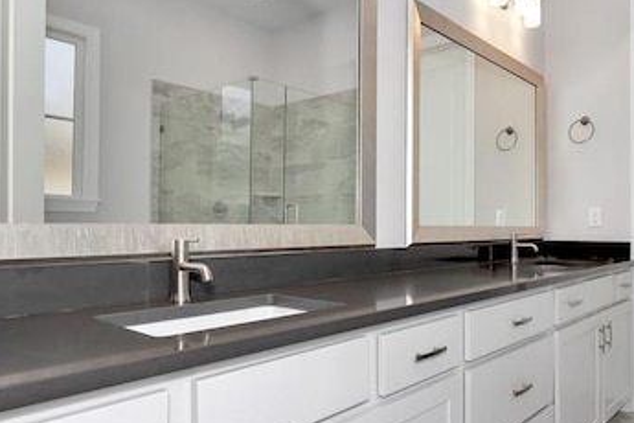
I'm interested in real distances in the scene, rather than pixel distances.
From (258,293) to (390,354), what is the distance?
1.53ft

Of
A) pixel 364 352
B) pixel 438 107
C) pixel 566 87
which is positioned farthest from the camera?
pixel 566 87

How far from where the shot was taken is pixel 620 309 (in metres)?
2.48

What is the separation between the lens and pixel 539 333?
5.69 feet

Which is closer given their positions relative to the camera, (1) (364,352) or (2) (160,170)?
(1) (364,352)

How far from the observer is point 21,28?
1153 mm

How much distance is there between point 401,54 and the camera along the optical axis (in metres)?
2.06

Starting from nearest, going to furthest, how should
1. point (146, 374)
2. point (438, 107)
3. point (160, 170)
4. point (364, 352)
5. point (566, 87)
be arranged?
point (146, 374) → point (364, 352) → point (160, 170) → point (438, 107) → point (566, 87)

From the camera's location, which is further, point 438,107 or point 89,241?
point 438,107

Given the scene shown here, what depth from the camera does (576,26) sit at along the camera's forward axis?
2.94 meters

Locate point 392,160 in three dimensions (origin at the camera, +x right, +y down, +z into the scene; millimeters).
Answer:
(295, -193, 2012)

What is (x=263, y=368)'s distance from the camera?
0.93m

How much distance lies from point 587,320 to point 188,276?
1.63 metres

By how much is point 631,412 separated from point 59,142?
114 inches

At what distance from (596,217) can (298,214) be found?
2.00 metres

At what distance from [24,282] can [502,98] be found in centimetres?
227

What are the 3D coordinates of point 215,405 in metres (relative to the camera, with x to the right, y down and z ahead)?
(-0.15, 0.30, 0.86)

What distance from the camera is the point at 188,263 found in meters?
1.32

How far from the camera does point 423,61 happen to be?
2.14 meters

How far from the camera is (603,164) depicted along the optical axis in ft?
9.19

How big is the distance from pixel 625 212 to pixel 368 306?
7.12 ft

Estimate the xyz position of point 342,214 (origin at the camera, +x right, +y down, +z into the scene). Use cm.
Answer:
(10, 1, 182)
